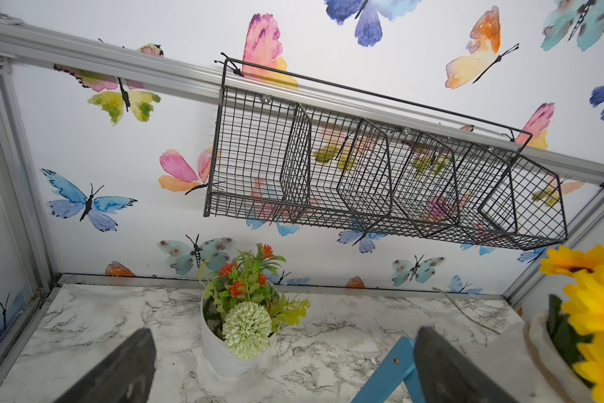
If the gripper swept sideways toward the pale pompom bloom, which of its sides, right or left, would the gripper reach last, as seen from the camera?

left

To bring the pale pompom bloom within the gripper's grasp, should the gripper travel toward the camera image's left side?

yes

